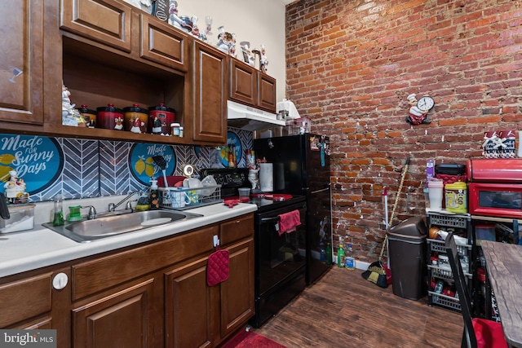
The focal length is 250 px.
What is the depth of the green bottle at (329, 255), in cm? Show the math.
Opposite edges: (328, 243), (329, 264)
Actual span: about 26.0 cm
Span in pixels = sqrt((329 - 328)^2 + (264 - 243)^2) = 21 px
Distance = focal length * actual span / span in pixels = 250 * 26.0 / 21 = 309.5 cm
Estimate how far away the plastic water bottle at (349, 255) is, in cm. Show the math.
Opposite edges: (349, 243), (350, 269)
Actual span: about 32.3 cm
Span in pixels = sqrt((350 - 349)^2 + (269 - 243)^2) = 26 px
Distance = focal length * actual span / span in pixels = 250 * 32.3 / 26 = 310.6 cm
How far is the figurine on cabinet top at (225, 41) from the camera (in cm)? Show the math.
Opposite edges: (220, 26), (234, 56)
Actual span: about 30.9 cm
Span in pixels = sqrt((234 - 220)^2 + (56 - 26)^2) = 33 px
Distance = focal length * actual span / span in pixels = 250 * 30.9 / 33 = 234.1 cm
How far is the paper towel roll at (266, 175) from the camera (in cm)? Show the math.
Opposite edges: (265, 162), (266, 192)
Actual span: about 32.6 cm
Span in pixels = sqrt((266 - 265)^2 + (192 - 162)^2) = 30 px
Distance = focal length * actual span / span in pixels = 250 * 32.6 / 30 = 271.7 cm
